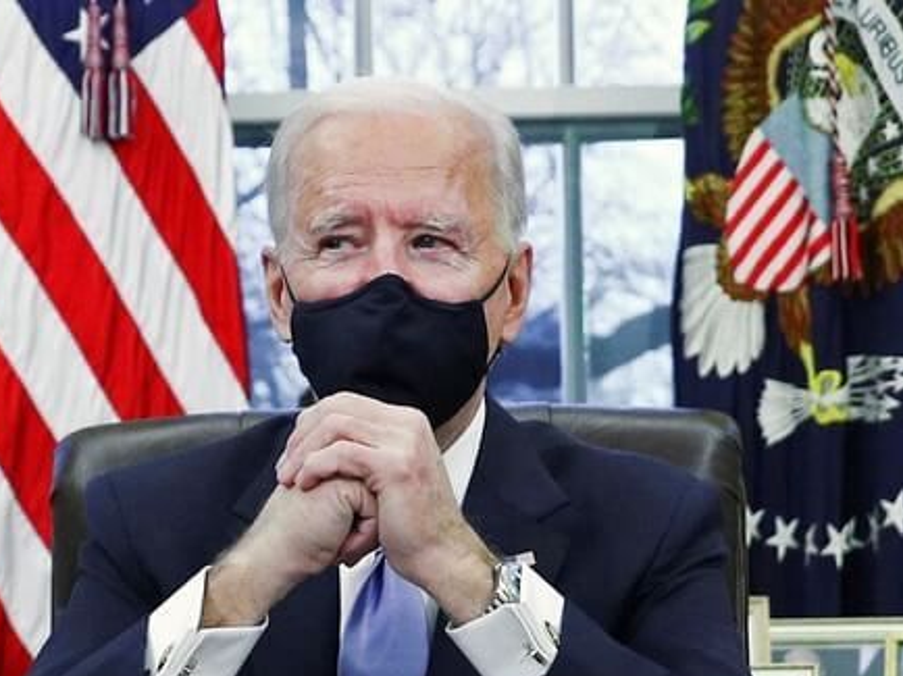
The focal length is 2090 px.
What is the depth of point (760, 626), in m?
2.994
